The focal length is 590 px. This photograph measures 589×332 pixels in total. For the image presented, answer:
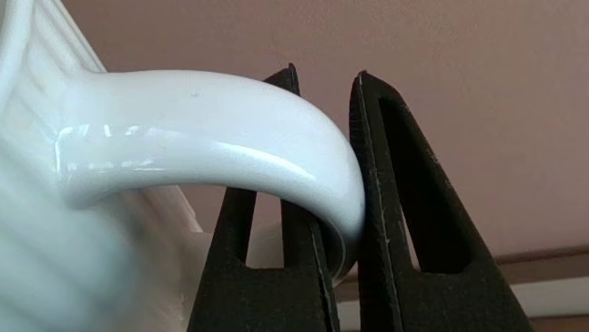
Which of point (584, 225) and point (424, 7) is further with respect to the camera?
point (584, 225)

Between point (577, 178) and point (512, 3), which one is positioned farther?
point (577, 178)

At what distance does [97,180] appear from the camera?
77mm

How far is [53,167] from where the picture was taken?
0.247 feet

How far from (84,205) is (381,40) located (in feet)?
0.829

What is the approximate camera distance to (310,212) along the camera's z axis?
8.7 centimetres

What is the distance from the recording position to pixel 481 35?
29.9 centimetres

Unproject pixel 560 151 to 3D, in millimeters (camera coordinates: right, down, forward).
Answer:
(163, -9, 360)

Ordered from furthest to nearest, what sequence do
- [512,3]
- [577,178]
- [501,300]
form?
[577,178] > [512,3] > [501,300]

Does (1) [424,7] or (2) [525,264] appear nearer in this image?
(1) [424,7]

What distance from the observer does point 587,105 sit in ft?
1.075

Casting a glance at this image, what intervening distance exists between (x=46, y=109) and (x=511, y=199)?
372 millimetres

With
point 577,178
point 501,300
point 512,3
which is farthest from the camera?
point 577,178

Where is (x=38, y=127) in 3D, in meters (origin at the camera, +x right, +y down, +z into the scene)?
(-0.032, -0.005, 0.071)

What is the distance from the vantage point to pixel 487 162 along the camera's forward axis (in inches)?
14.76

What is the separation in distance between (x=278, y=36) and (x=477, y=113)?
0.126 m

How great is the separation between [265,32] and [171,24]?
0.172ft

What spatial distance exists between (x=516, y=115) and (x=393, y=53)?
0.085 meters

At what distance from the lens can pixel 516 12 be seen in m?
0.285

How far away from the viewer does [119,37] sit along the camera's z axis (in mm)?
331

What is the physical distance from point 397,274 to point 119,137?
0.135 feet

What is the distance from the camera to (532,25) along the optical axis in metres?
0.291

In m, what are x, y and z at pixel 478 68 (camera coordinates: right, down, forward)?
(0.100, -0.053, 0.317)
